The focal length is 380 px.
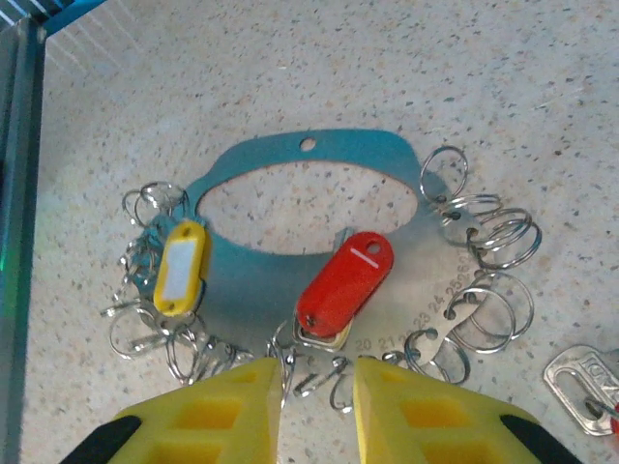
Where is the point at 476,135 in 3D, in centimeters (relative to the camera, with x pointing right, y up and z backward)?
(7.3, 4.5, -16.7)

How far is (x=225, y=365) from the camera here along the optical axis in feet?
0.53

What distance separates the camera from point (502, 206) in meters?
0.15

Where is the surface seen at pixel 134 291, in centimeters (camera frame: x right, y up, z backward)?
(-9.2, -2.9, -19.7)

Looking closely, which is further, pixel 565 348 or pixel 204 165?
pixel 204 165

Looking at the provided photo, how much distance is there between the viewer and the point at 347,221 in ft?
0.56

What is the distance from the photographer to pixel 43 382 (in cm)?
19.2

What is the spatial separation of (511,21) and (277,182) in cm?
14.2

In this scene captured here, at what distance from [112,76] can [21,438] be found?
0.25m

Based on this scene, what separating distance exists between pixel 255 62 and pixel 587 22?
0.583 feet

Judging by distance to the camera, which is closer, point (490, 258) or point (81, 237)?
point (490, 258)

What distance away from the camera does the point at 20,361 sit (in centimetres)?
20.5

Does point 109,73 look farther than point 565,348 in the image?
Yes

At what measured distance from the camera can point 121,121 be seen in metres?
0.27

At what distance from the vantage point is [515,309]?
0.438 ft

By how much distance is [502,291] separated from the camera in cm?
13.7

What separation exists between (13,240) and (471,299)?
0.911 ft
